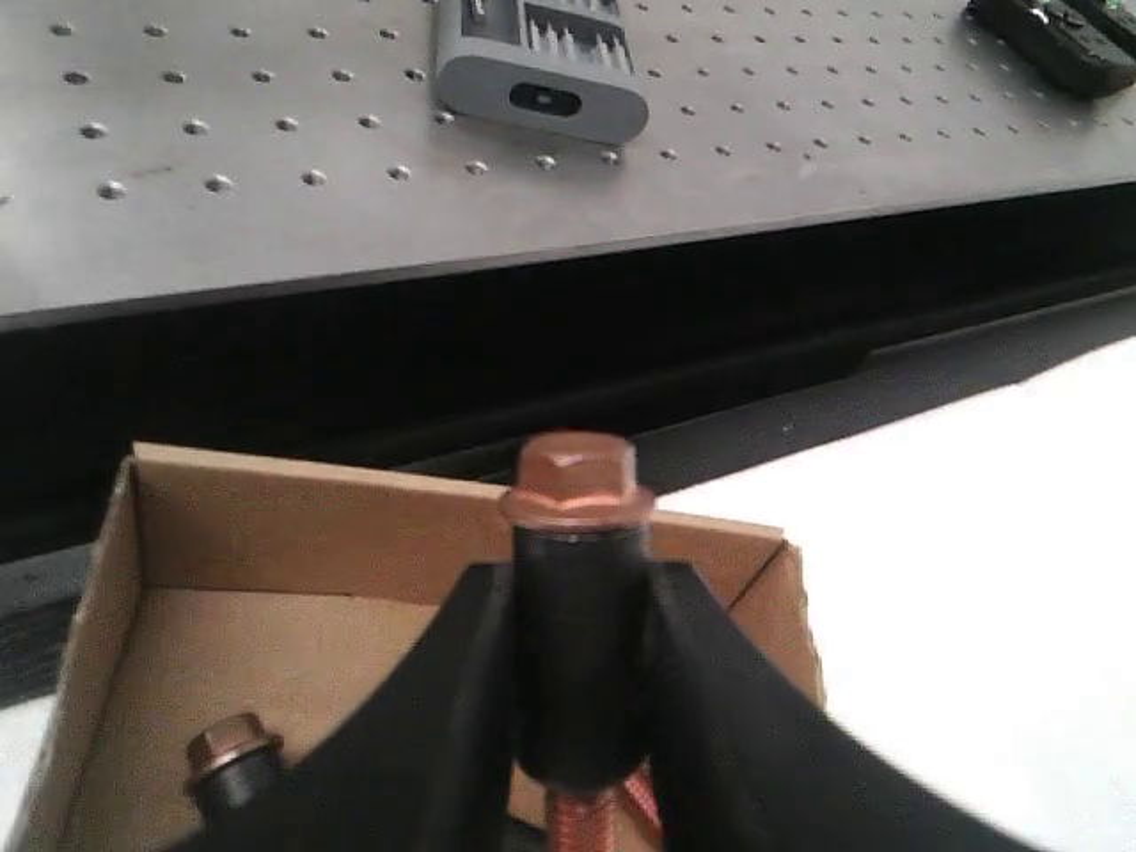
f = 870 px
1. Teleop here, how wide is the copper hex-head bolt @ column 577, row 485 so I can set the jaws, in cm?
1.5
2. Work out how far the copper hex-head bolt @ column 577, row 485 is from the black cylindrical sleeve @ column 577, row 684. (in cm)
2.4
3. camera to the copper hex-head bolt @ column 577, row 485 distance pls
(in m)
0.105
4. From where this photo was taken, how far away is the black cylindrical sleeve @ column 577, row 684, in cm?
10.5
